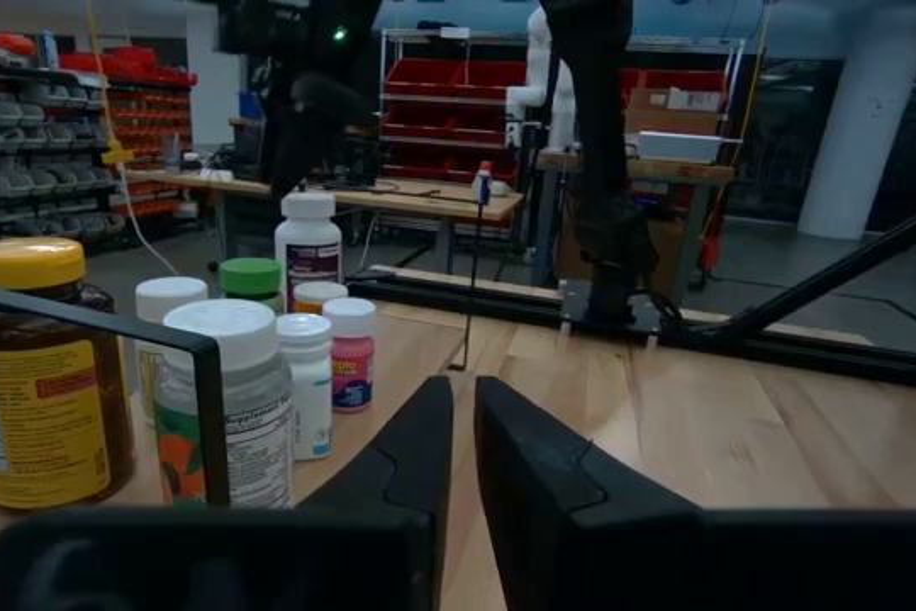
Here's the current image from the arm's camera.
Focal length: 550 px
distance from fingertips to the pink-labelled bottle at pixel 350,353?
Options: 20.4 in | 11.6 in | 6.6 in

11.6 in

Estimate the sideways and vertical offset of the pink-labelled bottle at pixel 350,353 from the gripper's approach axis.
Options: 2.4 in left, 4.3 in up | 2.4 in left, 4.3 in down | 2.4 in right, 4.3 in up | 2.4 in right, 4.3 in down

2.4 in left, 4.3 in down

